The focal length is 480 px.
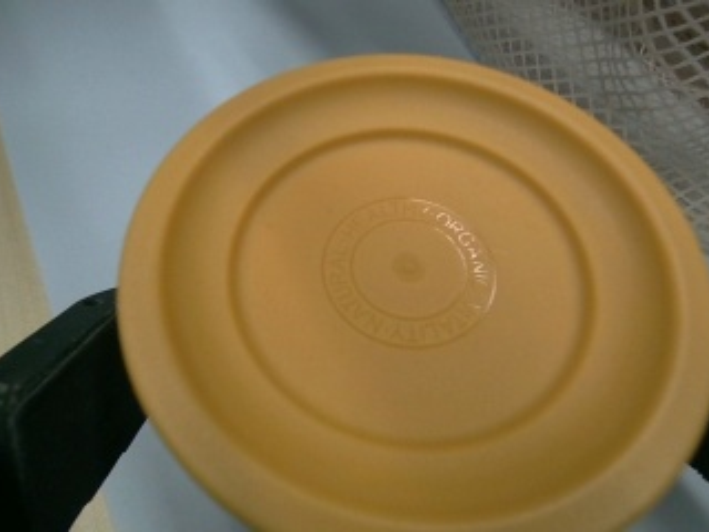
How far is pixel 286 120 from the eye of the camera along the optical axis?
3.09 inches

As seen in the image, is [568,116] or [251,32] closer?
[568,116]

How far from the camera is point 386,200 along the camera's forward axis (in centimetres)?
7.6

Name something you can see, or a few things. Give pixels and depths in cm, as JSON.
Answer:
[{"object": "lid", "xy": [419, 300], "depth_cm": 6.8}]

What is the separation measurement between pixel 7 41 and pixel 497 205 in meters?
0.245

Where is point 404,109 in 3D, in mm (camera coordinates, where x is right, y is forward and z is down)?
(8, 82, -27)

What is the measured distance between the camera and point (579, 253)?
0.233ft

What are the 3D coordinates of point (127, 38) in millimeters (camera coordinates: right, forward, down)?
(-105, 218, -105)

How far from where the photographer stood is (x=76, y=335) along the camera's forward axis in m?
0.062

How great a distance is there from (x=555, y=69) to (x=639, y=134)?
0.138ft

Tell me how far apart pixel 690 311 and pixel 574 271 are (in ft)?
0.049

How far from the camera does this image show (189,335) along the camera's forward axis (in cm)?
6.1

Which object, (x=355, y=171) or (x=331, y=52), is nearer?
(x=355, y=171)

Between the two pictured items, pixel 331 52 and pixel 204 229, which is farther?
pixel 331 52

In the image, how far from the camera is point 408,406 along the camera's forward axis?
0.198ft

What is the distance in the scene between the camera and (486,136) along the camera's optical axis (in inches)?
3.17

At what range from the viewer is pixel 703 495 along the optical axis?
0.133m

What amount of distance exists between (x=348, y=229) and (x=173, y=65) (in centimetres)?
17.9
